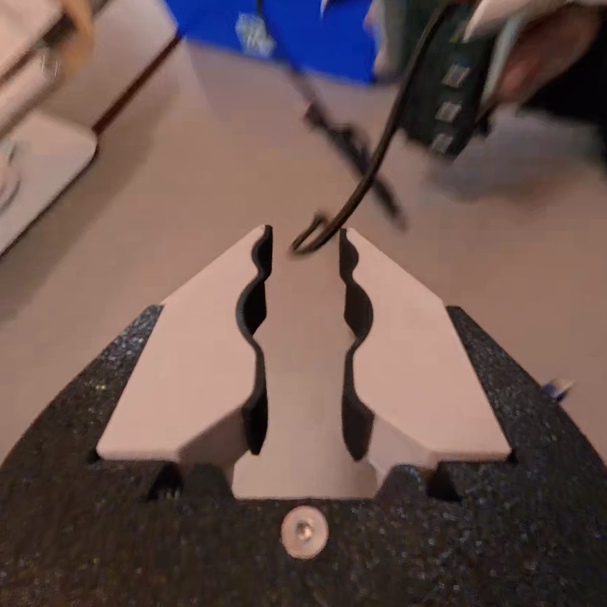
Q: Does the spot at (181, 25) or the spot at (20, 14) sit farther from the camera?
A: The spot at (181, 25)
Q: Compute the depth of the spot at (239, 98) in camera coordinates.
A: 0.387 metres
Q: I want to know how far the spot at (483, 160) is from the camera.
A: 0.300 metres
